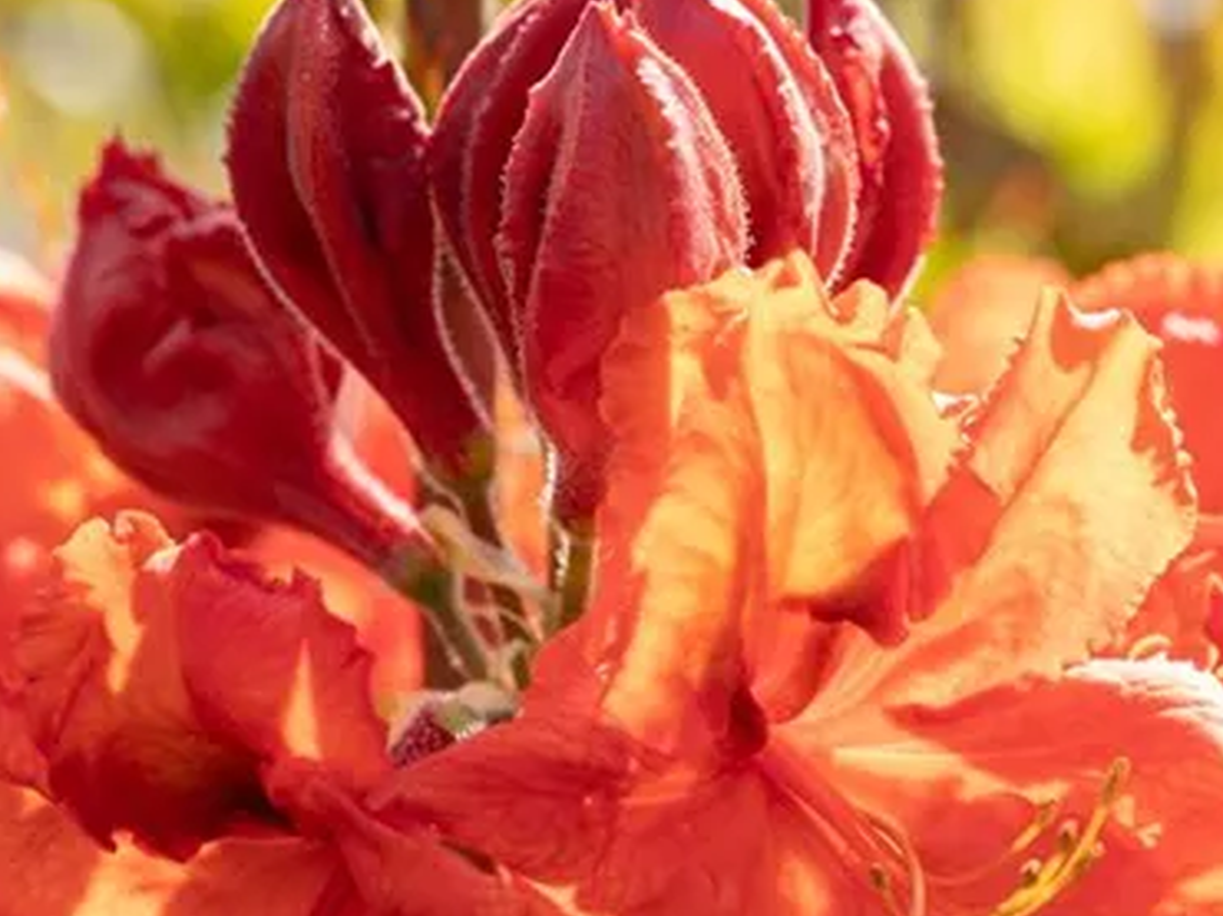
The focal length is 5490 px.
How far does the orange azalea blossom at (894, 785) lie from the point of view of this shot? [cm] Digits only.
31.7
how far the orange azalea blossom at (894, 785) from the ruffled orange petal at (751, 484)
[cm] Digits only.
2.6
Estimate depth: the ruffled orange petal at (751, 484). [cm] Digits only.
29.9
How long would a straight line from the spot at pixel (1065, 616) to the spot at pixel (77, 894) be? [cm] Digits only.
5.8
